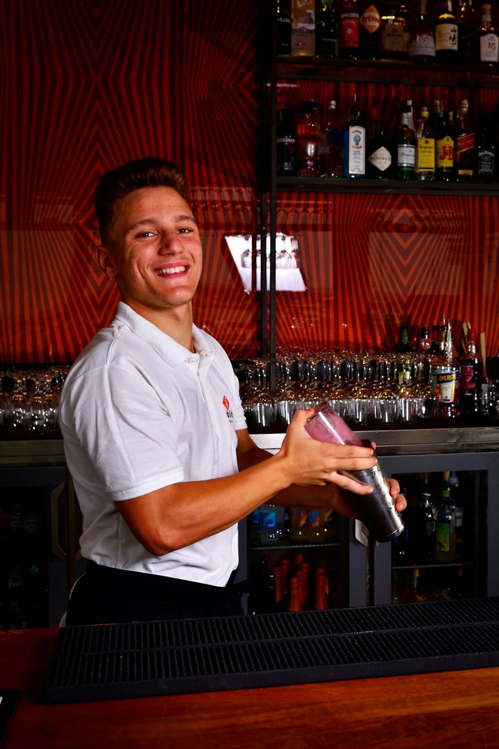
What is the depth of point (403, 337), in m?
3.293
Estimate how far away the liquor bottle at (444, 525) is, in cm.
272.7
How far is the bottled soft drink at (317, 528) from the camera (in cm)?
269.3
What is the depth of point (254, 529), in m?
2.660
